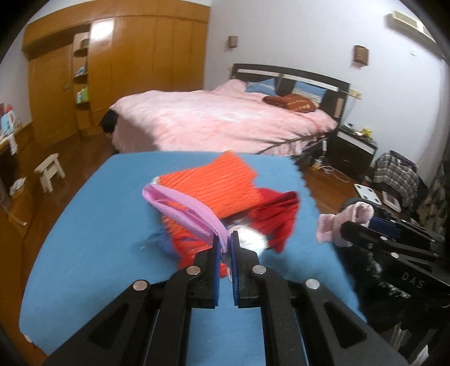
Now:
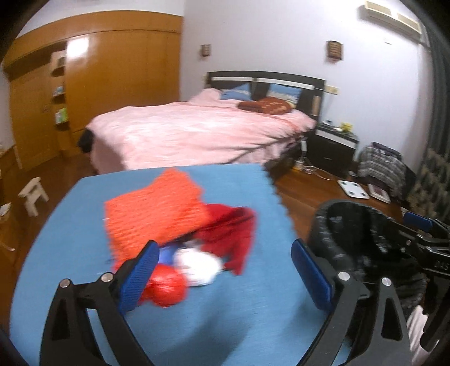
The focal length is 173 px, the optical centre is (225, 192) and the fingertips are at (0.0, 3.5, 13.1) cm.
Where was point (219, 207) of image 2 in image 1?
[269, 191]
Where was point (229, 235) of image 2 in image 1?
[276, 216]
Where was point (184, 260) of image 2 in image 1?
[240, 235]
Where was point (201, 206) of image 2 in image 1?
[254, 188]
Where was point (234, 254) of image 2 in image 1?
[278, 234]
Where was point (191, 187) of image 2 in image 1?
[248, 170]
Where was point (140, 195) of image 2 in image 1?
[202, 170]
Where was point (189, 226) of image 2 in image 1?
[244, 205]
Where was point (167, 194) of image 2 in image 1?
[228, 174]
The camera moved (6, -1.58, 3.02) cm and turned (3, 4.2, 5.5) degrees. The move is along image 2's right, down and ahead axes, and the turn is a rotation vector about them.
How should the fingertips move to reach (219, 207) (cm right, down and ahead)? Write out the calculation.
Same point in image 1: (269, 191)
Lens distortion: small
With the camera's turn undone = (269, 191) rotated by (-3, -4.2, -5.5) degrees = (256, 196)
Parallax in x = 256 - 219 = 37 px
Pixels from centre = 256 - 225 = 31 px
Depth = (focal length * move right - pixels from centre * move ahead) / parallax = (173 * 6 - 31 * 3.02) / 37 = (1038 - 93.62) / 37 = 944.38 / 37 = 25.5 cm
Right of the camera = (x - centre x) * depth / focal length = (219 - 225) * 25.5 / 173 = -0.9 cm
Down from the camera = (y - centre y) * depth / focal length = (207 - 192) * 25.5 / 173 = 2.2 cm
Offset = (right, down, depth) - fingertips = (-0.9, 2.2, 25.5) - (0.0, 3.5, 13.1) = (-0.9, -1.3, 12.4) cm
Would closing now pinch that exact spot? no
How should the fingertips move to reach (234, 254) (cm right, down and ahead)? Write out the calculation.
Same point in image 1: (278, 234)
Lens distortion: too large to triangulate
Depth by eye ≈ 22.1 cm
Right of the camera ≈ 1.2 cm
Down from the camera ≈ 8.4 cm
Offset = (right, down, depth) - fingertips = (1.2, 8.4, 22.1) - (0.0, 3.5, 13.1) = (1.2, 4.9, 9.0) cm
Would closing now pinch that exact spot? no
